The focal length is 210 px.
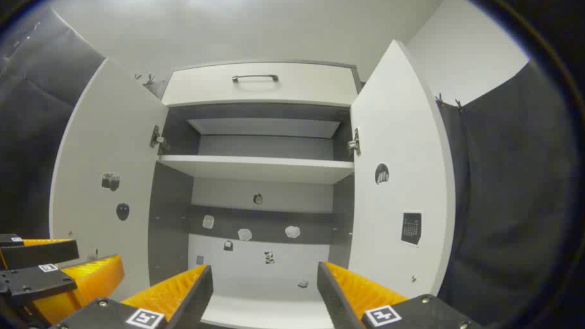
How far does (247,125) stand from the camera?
0.607m

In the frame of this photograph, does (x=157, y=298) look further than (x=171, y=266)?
No

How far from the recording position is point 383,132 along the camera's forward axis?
0.981 feet

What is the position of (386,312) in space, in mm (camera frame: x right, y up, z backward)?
(46, -71, -61)

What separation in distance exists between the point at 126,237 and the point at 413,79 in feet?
1.816

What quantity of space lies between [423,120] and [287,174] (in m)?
0.370

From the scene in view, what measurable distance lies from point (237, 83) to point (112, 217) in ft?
1.431

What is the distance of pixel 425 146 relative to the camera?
19.1 centimetres

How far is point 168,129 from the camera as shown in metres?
0.457

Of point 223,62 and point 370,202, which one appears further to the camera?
point 223,62

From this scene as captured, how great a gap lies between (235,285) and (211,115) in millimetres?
625

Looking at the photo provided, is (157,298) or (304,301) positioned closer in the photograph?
(157,298)

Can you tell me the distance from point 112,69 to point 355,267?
617mm

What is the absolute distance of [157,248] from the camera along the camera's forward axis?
15.63 inches

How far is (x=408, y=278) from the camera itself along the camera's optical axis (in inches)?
6.76

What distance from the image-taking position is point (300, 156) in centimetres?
69.2

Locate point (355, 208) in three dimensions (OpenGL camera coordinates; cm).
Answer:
(13.3, -10.0, -40.1)

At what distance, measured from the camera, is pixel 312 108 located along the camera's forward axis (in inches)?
18.44

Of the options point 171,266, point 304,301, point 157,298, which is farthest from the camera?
point 304,301

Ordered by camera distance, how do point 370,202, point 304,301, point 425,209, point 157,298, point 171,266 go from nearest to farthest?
point 157,298 < point 425,209 < point 370,202 < point 171,266 < point 304,301

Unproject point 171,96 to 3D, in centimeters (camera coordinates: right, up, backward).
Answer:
(-30.8, 21.4, -44.2)

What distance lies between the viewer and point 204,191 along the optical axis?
25.76 inches

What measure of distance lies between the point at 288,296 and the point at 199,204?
1.587 feet
